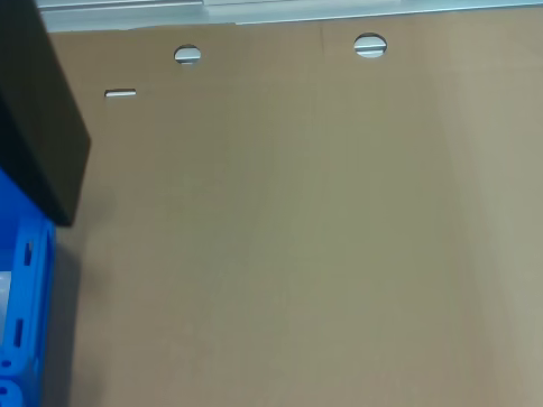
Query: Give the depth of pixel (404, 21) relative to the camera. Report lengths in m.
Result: around 0.676 metres
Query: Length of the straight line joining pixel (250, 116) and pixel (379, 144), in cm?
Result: around 11.8 centimetres
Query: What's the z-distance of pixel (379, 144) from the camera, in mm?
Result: around 600 millimetres
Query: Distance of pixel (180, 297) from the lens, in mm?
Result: around 531 millimetres
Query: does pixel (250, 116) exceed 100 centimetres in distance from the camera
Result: no
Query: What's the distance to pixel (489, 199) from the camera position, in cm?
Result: around 56.5 centimetres
